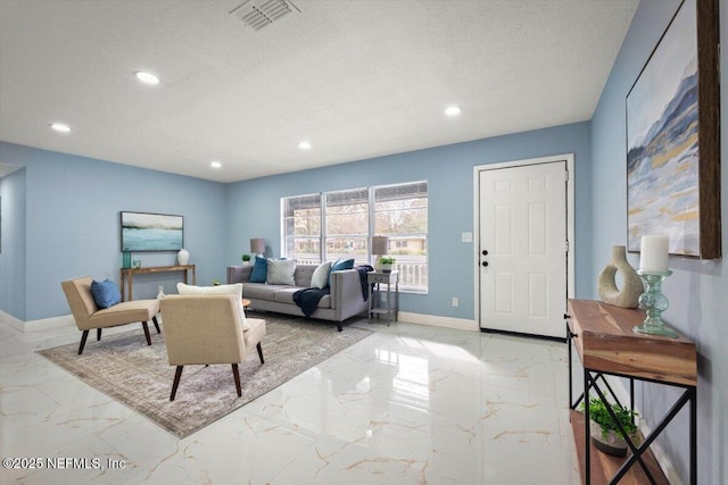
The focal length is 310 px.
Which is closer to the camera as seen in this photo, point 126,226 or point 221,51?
point 221,51

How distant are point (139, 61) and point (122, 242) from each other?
3.79m

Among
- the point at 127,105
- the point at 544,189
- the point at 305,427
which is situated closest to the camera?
the point at 305,427

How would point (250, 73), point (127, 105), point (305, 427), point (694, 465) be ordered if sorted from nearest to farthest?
1. point (694, 465)
2. point (305, 427)
3. point (250, 73)
4. point (127, 105)

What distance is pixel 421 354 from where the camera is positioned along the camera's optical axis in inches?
123

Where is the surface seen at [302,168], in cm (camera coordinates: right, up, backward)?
(-110, 131, -544)

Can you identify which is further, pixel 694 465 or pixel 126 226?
pixel 126 226

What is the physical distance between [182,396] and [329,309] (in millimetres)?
1971

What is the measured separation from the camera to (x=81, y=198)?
14.8 ft

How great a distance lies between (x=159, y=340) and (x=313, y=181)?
10.6 ft

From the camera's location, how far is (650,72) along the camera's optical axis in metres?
1.49

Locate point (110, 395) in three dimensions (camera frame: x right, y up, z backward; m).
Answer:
(-1.93, -1.17, -2.33)

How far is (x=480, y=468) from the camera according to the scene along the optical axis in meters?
1.56

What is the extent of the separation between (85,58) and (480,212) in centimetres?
398

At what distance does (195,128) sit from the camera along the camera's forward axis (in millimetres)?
3479

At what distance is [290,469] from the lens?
1.56m

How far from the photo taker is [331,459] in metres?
1.64

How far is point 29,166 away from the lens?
160 inches

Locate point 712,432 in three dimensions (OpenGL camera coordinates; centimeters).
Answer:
(115, -63, -101)

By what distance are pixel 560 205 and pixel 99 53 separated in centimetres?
434

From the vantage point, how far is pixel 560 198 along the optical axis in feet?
11.4

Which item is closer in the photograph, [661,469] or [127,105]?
[661,469]

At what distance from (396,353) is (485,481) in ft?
5.61
